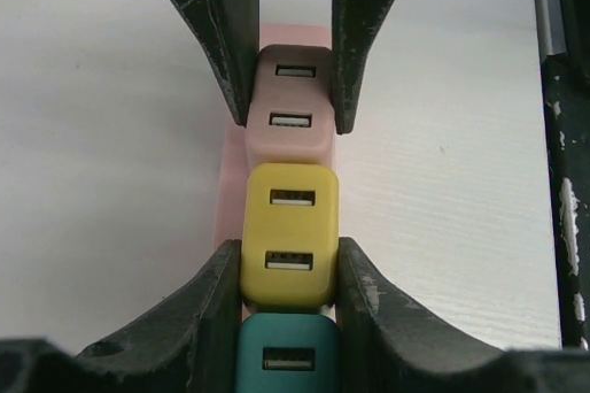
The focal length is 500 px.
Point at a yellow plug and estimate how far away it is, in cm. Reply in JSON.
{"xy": [290, 233], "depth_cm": 13.0}
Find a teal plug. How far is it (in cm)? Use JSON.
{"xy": [287, 363], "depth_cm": 11.5}
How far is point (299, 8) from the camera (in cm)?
27.5
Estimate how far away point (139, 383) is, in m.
0.044
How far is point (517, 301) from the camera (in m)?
0.207
